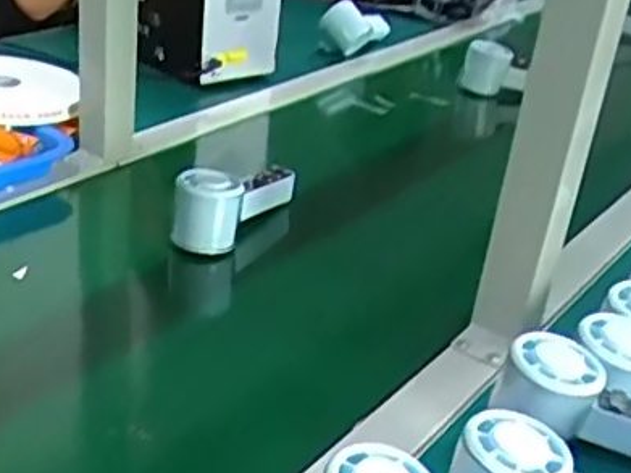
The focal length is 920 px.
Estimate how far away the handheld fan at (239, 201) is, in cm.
81.2
